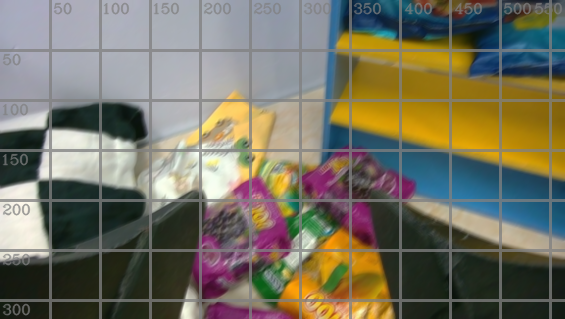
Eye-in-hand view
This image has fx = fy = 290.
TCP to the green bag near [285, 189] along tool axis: 22.3 centimetres
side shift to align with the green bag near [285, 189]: Left 0.4 centimetres
